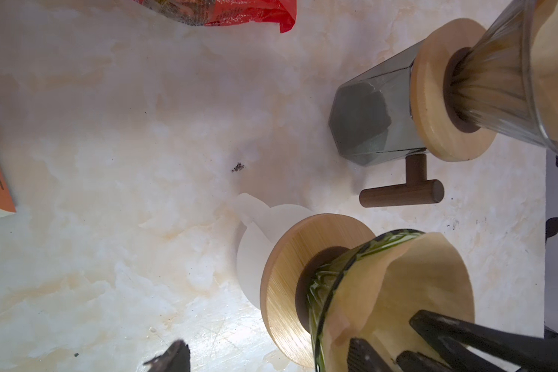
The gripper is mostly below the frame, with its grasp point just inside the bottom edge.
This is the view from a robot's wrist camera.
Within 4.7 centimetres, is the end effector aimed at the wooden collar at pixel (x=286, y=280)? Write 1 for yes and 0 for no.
1
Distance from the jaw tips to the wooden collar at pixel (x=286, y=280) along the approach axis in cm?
~6.2 centimetres.
